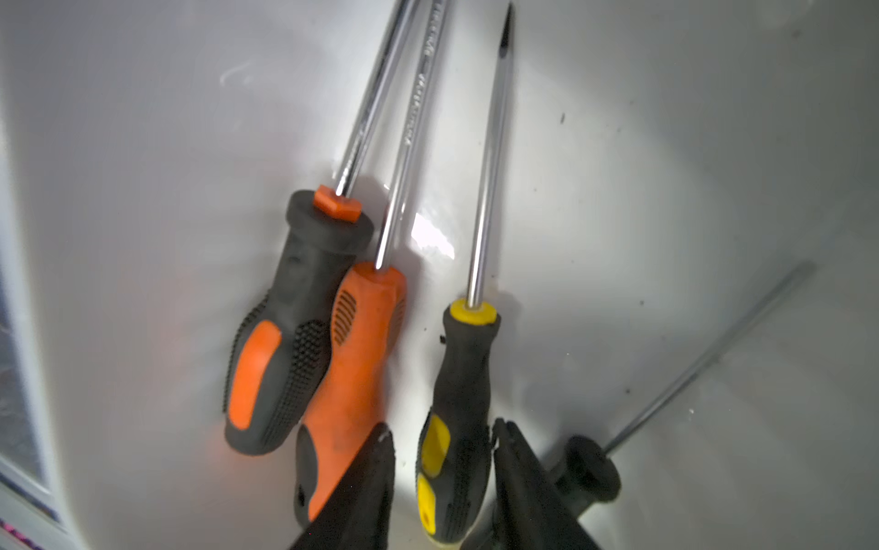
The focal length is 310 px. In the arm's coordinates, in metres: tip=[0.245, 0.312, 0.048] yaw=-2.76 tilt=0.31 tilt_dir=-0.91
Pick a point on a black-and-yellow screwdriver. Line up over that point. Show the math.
Black-and-yellow screwdriver: at (462, 381)
Going straight down, the gripper lands at: (444, 426)
Offset right in the image ~ 0.006 m
Offset up in the image ~ 0.015 m
Image right, in the arm's axes = (cos(yaw), sin(yaw)) = (cos(-2.76), sin(-2.76)) = (-0.928, -0.372)
Image up, in the arm's axes = (-sin(yaw), cos(yaw)) = (0.372, -0.928)
Move = offset right * image right + offset up * image up = 0.006 * (-0.928, -0.372) + 0.015 * (0.372, -0.928) = (0.000, -0.016) m
Goal = tip + move = (0.245, 0.312) + (0.000, -0.016) = (0.245, 0.296) m
Length of the move = sqrt(0.000**2 + (-0.016)**2) = 0.016 m
Lined up already (within 0.02 m)? 0.016 < 0.02, so yes
